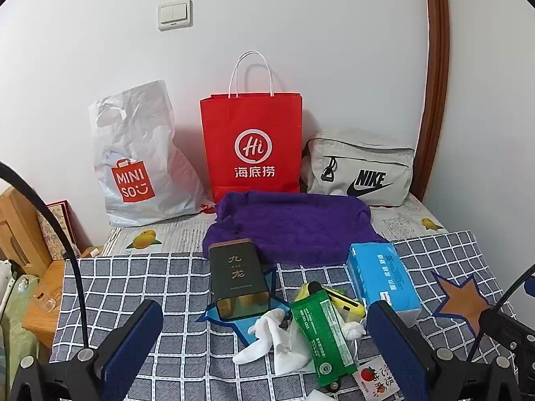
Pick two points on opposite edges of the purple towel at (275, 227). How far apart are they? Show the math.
Physical size: about 34.6 cm
Endpoints: (214, 223), (378, 234)
Apparent size = sqrt((378 - 214)^2 + (234 - 223)^2) = 164 px
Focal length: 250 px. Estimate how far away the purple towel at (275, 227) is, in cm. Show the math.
Depth = focal length * physical size / apparent size = 250 * 34.6 / 164 = 52.7 cm
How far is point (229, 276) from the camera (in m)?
0.359
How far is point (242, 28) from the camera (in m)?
0.464
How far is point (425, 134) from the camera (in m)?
0.675
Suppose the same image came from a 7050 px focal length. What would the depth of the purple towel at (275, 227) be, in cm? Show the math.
Depth = focal length * physical size / apparent size = 7050 * 34.6 / 164 = 1487.4 cm
